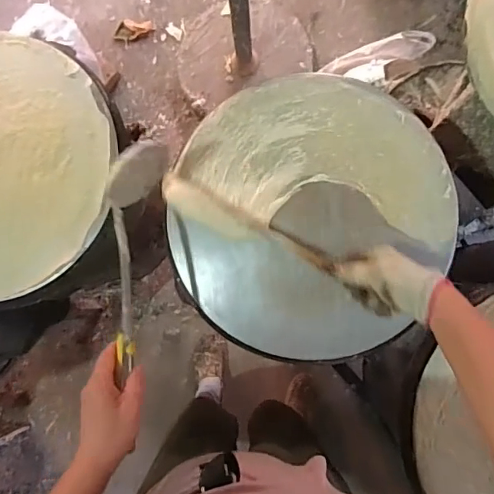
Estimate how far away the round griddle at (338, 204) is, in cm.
64.4
